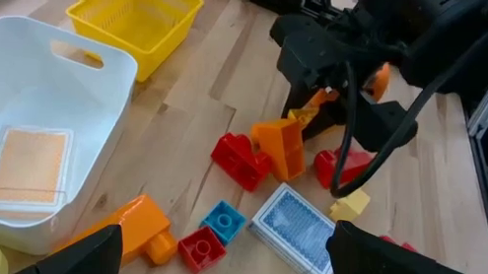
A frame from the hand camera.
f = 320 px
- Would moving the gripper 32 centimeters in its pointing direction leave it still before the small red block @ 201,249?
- Nope.
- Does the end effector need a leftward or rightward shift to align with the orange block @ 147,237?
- Confirmed: left.
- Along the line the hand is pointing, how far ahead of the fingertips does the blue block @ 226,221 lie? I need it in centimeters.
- Around 17.8 centimeters forward.
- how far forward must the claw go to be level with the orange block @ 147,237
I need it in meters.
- 0.140 meters more.
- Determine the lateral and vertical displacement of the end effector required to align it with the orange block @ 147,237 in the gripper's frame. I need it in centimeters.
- Shift 5.3 centimeters left and 8.1 centimeters down.
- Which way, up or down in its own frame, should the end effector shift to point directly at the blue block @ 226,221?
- Move down.
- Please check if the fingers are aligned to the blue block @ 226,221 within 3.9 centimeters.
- Nope.
